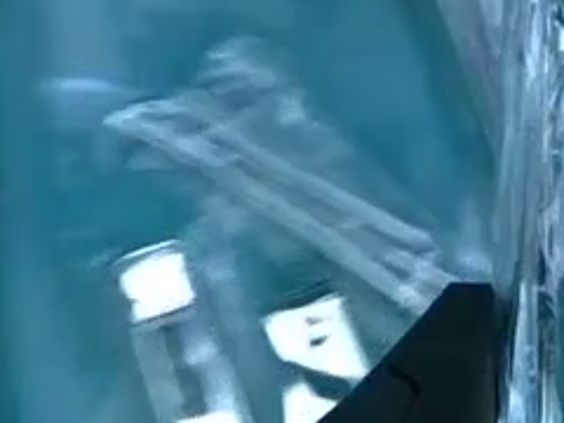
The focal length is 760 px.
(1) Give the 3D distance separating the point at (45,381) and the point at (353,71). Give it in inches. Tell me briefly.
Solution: My estimate is 3.6 in.
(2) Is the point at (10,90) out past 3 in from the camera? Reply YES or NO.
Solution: YES
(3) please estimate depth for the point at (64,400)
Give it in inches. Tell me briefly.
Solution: It's 7.0 in away.
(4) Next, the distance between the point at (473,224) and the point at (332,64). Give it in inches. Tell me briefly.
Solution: roughly 2.0 in
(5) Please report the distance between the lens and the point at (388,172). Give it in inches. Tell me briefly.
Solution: About 6.9 in.
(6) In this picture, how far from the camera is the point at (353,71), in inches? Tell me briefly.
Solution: That's 6.7 in.
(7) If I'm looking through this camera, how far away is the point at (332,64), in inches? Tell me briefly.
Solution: Looks like 6.7 in.
